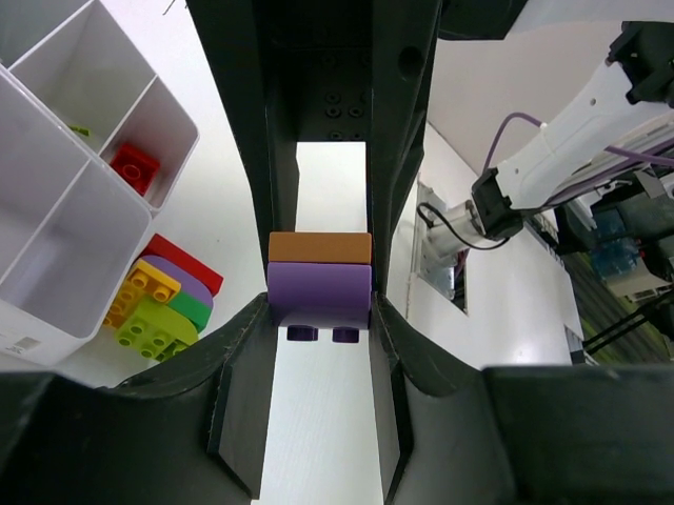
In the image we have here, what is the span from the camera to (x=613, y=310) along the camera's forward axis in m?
4.12

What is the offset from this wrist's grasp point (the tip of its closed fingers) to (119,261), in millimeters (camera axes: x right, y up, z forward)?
(-139, 13, 120)

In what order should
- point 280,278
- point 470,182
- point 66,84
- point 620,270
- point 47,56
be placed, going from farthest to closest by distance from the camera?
point 620,270, point 470,182, point 66,84, point 47,56, point 280,278

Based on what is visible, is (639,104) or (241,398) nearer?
(241,398)

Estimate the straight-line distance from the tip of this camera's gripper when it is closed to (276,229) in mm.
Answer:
32

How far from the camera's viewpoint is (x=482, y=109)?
31.28 inches

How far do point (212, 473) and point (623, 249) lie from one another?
16.045 feet

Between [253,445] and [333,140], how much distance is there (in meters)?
0.13

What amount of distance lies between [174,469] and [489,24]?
0.805 ft

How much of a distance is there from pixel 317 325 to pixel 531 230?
1.03 metres

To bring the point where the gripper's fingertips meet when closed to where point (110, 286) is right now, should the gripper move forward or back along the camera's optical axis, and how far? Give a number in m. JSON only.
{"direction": "forward", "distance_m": 0.098}

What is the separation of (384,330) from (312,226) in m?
0.38

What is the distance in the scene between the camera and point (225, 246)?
0.39 m

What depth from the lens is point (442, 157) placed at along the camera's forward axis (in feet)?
2.69

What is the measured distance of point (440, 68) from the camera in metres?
0.75

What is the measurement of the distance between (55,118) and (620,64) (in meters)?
0.45

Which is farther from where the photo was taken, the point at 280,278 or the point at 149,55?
the point at 149,55

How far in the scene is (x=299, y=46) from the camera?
0.15 meters

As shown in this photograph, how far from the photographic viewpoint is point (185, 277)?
1.001ft

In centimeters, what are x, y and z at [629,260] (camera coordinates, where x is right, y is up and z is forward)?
(287.7, -7.4, 408.0)

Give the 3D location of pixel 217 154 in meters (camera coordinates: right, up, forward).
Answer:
(-0.128, 0.102, 0.425)

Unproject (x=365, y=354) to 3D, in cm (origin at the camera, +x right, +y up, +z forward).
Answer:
(2.7, -11.1, 45.4)

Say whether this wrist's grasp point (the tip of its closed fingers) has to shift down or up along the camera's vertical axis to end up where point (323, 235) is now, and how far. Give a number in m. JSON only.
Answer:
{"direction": "up", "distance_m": 0.024}

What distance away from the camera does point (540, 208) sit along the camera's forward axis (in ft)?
1.78

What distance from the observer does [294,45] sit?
0.493ft

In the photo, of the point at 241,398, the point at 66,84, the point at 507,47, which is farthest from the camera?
the point at 507,47
